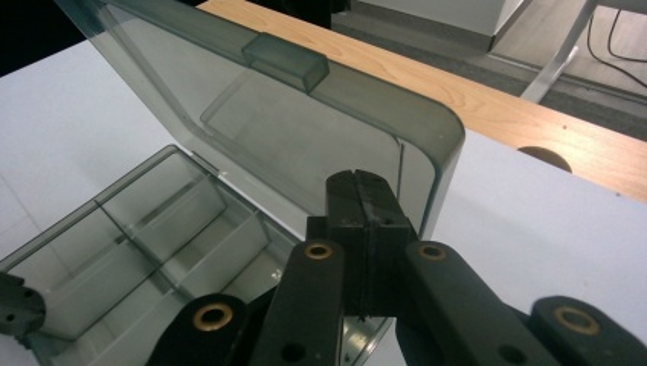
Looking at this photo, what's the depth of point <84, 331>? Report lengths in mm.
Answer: 206 millimetres.
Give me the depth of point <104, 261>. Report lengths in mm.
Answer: 195 millimetres.
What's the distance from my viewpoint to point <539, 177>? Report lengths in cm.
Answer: 26.2 centimetres.
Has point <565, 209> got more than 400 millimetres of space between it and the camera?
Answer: No.
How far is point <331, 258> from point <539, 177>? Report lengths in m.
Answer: 0.258 metres.
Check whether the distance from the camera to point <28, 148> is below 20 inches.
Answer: Yes.
